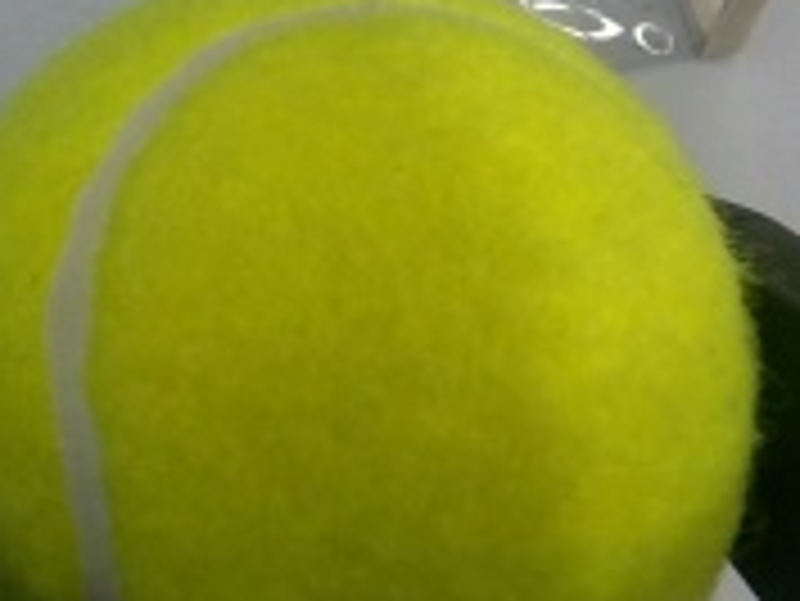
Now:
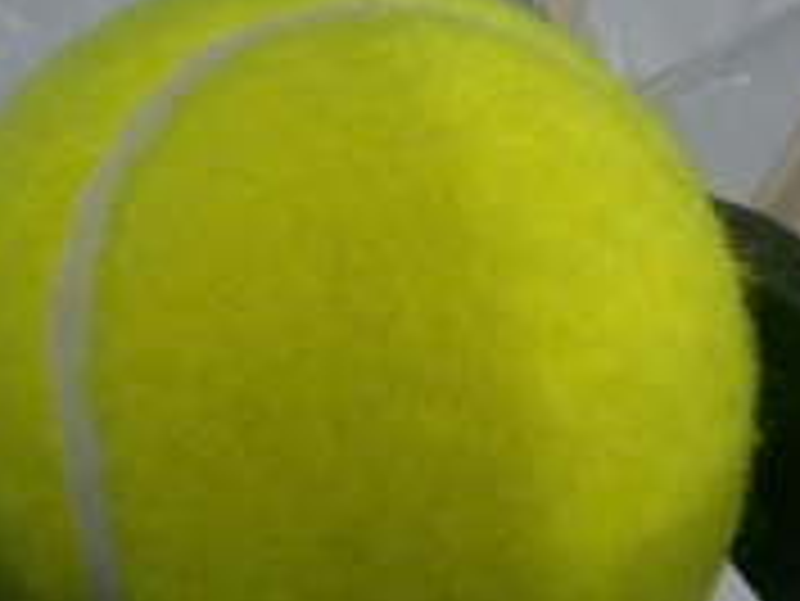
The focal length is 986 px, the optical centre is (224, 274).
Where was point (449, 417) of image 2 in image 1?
moved
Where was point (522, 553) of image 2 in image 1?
moved
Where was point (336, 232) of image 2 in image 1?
moved
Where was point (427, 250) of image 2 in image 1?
moved
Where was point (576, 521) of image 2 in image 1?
moved
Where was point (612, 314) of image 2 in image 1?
moved
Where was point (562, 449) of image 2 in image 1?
moved
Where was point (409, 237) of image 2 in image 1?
moved
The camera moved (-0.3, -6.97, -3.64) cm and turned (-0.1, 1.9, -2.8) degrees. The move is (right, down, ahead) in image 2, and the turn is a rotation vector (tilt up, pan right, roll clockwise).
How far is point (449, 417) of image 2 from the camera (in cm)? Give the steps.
Match in image 1: it moved, so can't triangulate
Estimated depth ≈ 6.3 cm
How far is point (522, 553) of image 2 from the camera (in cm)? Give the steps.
Match in image 1: it moved, so can't triangulate
Estimated depth ≈ 6.2 cm
